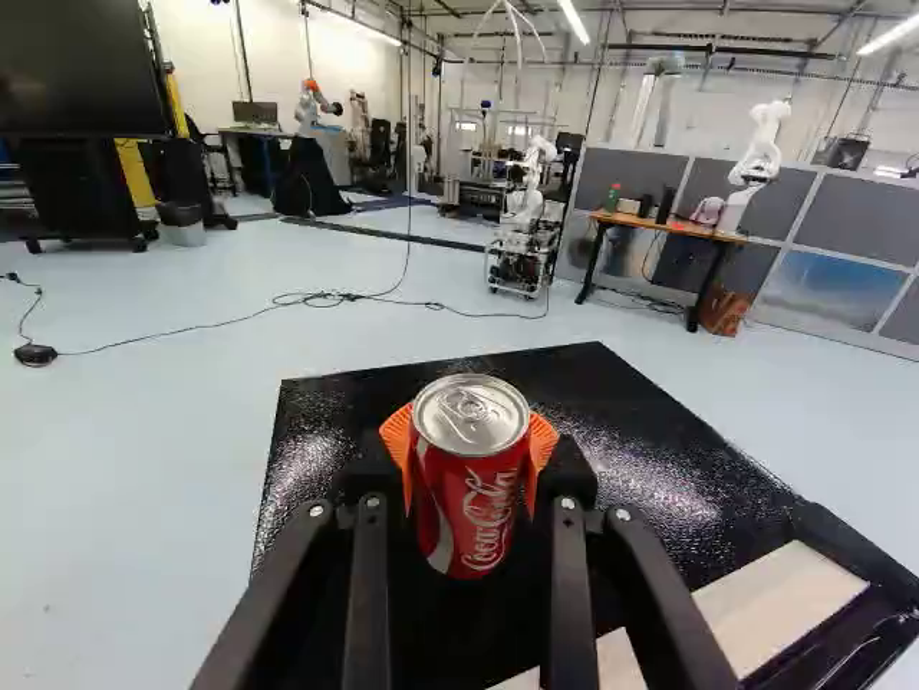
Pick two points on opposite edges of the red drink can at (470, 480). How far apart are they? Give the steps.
Actual size ≈ 12.0 cm
Edges: (470, 374), (470, 578)
Apparent size = 578 - 374 = 204 px
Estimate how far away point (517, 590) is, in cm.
24.3
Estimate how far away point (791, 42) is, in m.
5.236
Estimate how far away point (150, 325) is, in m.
2.055
